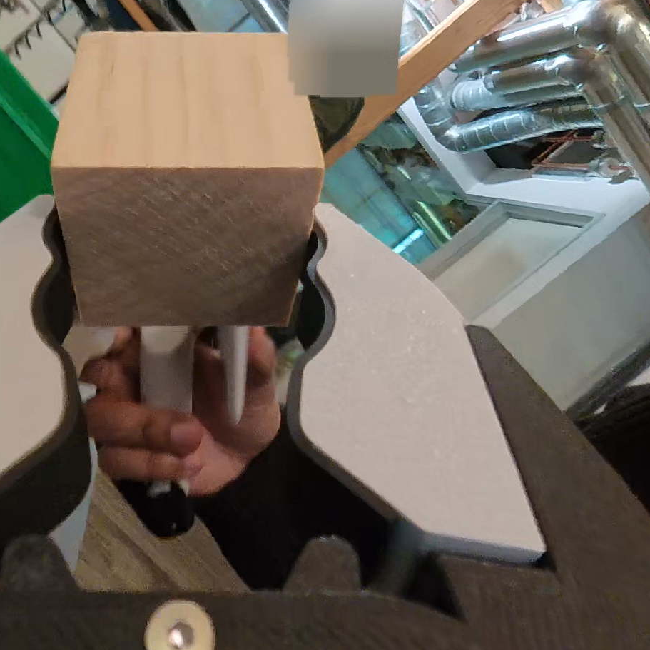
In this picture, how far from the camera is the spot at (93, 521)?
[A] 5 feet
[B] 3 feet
[A]
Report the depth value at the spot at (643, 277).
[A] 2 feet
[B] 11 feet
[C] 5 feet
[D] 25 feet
[B]
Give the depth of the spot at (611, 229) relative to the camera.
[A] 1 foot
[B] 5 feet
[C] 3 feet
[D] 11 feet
[D]
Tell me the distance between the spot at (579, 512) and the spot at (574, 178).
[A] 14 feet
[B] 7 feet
[A]
